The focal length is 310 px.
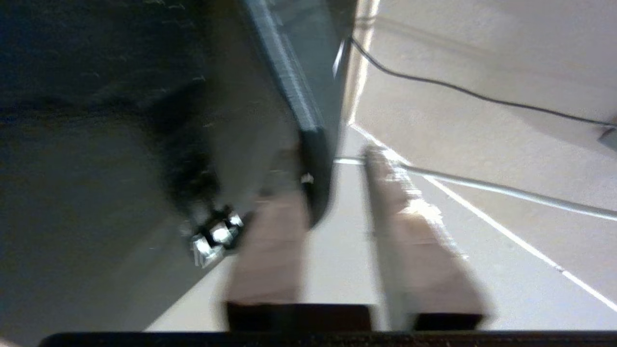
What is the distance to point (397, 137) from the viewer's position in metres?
0.442

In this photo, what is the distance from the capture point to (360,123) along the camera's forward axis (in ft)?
1.572

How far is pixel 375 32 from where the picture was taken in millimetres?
345

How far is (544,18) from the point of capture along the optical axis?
0.230 metres

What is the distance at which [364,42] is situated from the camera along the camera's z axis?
367mm
